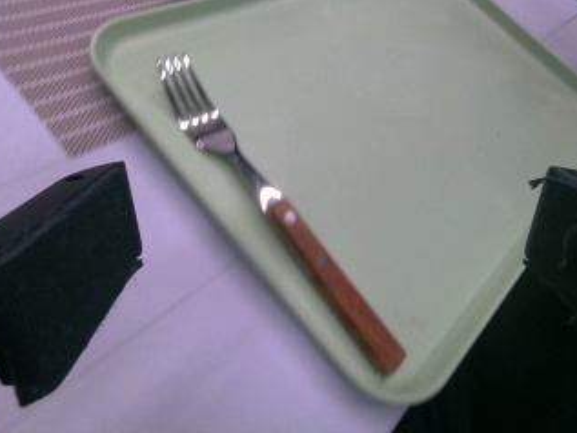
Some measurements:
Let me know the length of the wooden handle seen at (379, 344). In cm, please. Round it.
~10 centimeters
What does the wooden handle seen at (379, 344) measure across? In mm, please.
~15 millimeters
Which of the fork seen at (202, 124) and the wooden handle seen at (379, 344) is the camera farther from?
The fork
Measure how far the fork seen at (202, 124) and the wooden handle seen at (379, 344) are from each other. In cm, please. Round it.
~15 centimeters
